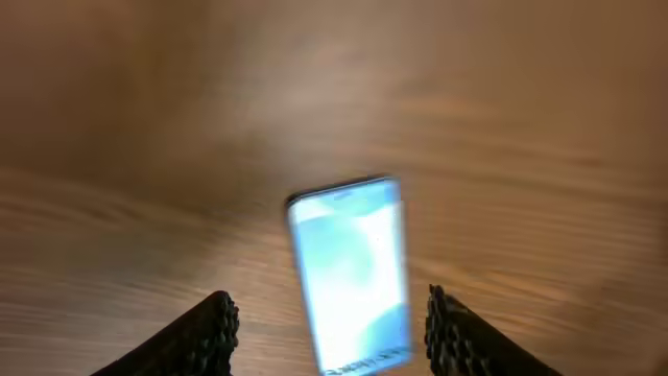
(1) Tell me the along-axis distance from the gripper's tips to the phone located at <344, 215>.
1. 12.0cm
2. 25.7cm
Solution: 1.
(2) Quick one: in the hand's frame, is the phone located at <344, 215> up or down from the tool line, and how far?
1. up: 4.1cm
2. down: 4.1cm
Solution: 2.
